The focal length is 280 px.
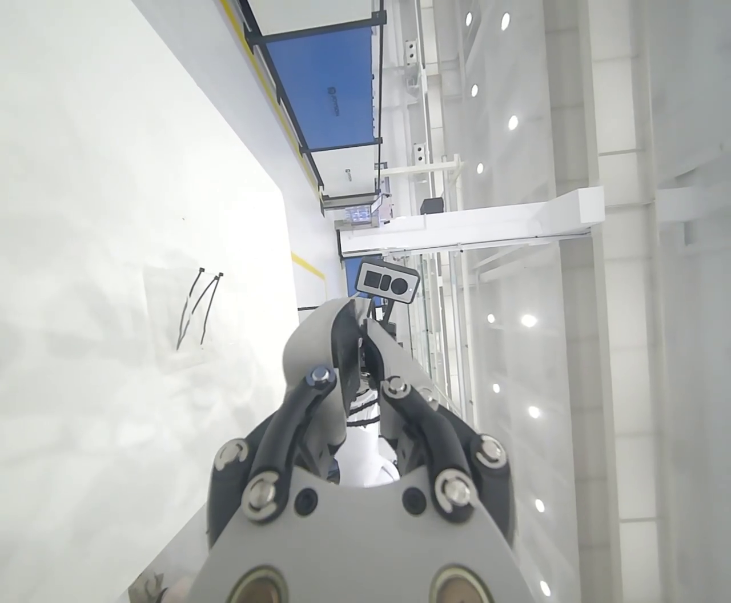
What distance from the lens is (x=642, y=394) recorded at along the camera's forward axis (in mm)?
2350

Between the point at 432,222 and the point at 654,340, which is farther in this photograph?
the point at 432,222

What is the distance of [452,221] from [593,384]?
8.235 feet

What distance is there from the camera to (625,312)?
2386mm

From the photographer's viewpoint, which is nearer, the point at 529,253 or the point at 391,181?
the point at 529,253

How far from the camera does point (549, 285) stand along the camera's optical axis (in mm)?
3325

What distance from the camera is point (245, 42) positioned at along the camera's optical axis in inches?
64.91

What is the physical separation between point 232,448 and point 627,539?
13.171 feet

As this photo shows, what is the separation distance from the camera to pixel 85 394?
8.13 inches

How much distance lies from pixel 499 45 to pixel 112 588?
5.822 metres

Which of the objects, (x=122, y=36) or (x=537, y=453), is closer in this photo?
(x=122, y=36)

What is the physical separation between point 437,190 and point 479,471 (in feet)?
19.146

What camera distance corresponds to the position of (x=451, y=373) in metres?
5.699

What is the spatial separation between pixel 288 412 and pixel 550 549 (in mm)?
5213

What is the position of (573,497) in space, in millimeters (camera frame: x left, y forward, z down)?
(-2565, 3050, 2158)

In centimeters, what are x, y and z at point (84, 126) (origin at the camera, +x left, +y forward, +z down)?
(24.0, 21.4, -16.7)

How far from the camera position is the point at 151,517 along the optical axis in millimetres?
251

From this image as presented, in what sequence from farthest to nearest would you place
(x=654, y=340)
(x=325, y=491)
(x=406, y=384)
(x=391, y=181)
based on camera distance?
(x=391, y=181) → (x=654, y=340) → (x=406, y=384) → (x=325, y=491)

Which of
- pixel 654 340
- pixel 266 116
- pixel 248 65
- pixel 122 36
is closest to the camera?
pixel 122 36

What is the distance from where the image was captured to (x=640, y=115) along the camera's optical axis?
7.155 feet

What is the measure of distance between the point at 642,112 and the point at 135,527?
153.72 inches

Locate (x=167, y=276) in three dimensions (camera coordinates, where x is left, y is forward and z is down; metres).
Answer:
(0.230, 0.302, -0.050)

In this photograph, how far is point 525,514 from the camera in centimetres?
387.1
